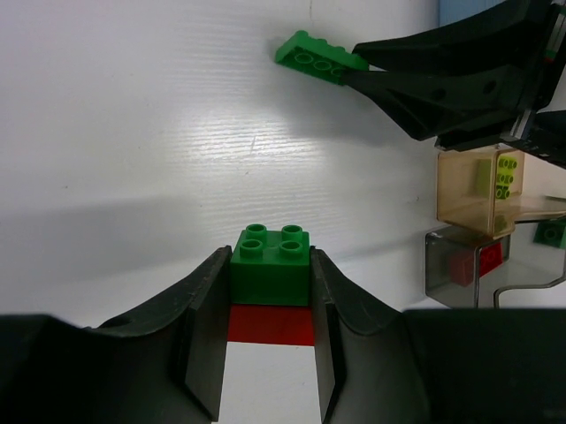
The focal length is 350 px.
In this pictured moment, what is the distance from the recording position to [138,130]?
0.223 m

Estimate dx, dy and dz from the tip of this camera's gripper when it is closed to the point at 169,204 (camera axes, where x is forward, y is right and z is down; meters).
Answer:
(0.092, -0.075, -0.024)

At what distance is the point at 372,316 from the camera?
7.5cm

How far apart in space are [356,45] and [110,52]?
0.556 ft

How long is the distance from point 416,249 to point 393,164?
0.098 metres

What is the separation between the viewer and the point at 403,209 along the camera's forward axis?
342mm

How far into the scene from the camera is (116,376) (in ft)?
0.169

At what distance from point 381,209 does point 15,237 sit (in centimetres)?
28.2

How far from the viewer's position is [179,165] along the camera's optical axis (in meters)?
0.239

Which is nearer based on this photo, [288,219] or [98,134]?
[98,134]

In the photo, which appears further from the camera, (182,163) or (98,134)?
(182,163)

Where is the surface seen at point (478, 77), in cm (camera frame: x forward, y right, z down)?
(19.0, 10.7, -7.5)

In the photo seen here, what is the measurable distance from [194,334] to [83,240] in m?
0.176

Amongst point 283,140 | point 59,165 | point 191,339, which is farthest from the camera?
point 283,140

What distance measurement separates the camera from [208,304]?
97mm

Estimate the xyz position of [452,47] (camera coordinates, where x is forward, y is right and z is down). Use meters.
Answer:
(0.217, 0.105, -0.105)

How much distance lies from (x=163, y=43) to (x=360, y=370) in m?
0.232

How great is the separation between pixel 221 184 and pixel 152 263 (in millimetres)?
74

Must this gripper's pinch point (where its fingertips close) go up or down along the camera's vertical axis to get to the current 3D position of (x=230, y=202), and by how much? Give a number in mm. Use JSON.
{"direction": "up", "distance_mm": 26}

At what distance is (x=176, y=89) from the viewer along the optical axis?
22.9 centimetres

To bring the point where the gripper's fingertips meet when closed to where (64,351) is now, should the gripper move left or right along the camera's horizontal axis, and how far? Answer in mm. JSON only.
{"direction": "left", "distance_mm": 19}

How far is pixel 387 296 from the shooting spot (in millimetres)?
355

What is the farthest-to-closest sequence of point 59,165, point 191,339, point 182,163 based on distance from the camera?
point 182,163 > point 59,165 > point 191,339

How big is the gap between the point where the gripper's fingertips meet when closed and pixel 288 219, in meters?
0.138

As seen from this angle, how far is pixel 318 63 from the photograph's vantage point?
24.9 centimetres

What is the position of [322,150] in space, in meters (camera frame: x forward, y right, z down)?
(0.288, 0.030, -0.051)

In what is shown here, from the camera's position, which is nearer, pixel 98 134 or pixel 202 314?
pixel 202 314
